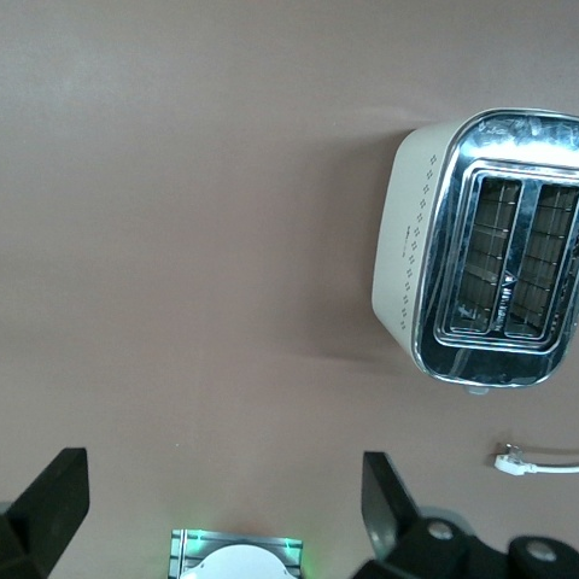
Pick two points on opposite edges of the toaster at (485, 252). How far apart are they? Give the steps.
Real size ≈ 24.4 cm
Edge pixels: (456, 381), (519, 108)
Size in the image = sqrt((519 - 456)^2 + (381 - 108)^2) = 280 px
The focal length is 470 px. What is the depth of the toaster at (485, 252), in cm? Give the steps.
Depth = focal length * real size / size in the image = 470 * 24.4 / 280 = 41.0 cm
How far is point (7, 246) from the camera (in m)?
0.58
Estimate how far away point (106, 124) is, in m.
0.54
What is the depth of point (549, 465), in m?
0.67
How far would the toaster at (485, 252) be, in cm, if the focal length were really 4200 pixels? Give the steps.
Depth = focal length * real size / size in the image = 4200 * 24.4 / 280 = 366.0 cm
